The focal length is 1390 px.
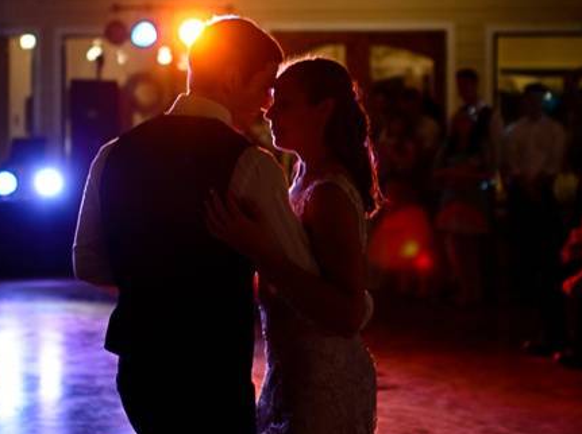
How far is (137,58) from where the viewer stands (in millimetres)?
13964

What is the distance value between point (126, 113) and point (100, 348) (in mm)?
5433

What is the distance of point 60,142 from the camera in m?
13.9

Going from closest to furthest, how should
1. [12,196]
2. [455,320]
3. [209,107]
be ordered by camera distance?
[209,107] < [455,320] < [12,196]

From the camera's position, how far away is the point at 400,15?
1318 centimetres

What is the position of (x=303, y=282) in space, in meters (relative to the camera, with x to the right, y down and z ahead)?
(0.02, 0.12, 2.64)

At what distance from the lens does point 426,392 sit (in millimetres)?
7084

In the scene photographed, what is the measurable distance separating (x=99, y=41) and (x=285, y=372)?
11.3m

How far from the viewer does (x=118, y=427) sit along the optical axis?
622 cm

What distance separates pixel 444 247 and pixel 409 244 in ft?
0.98

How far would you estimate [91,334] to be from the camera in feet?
30.1

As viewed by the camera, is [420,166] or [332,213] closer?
[332,213]

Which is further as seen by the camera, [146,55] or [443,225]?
[146,55]

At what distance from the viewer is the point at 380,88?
12292mm

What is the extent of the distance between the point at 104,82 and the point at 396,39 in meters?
2.83

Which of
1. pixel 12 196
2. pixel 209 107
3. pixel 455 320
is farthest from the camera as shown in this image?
pixel 12 196

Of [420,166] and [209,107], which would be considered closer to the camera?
[209,107]

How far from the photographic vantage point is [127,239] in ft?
8.54

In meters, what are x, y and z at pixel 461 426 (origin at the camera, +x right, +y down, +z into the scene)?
(0.77, 0.94, 6.26)

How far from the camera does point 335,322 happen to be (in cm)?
271

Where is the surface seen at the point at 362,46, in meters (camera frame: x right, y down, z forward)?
(0.68, -1.63, 13.29)

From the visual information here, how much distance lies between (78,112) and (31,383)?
250 inches

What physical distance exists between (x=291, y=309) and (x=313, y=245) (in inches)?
7.3
